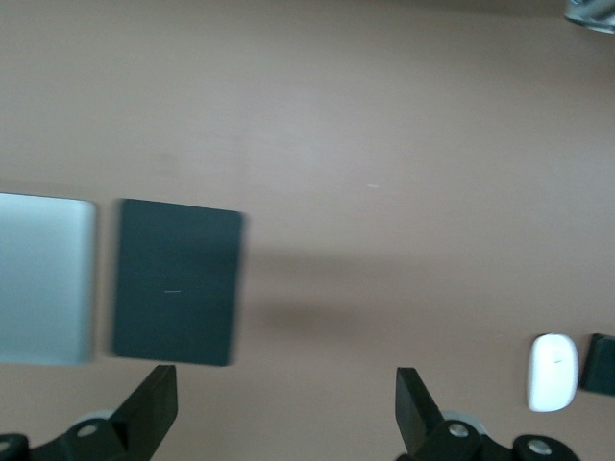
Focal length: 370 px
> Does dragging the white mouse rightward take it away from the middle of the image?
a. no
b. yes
b.
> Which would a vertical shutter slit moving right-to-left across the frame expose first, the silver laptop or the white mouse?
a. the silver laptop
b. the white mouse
b.
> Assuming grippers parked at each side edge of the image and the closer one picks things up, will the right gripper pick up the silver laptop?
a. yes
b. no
b.
